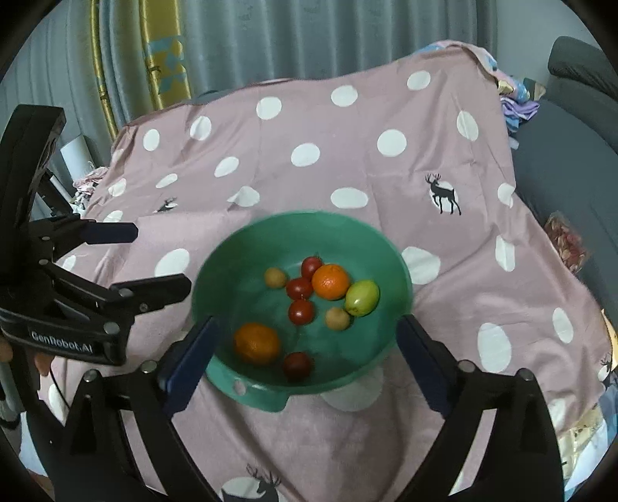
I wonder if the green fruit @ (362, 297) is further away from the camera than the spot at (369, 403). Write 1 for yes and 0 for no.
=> 1
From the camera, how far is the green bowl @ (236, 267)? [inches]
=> 10.7 inches.
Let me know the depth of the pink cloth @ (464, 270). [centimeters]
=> 28.8 centimeters.
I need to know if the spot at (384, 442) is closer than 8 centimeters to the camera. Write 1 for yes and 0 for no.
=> 0
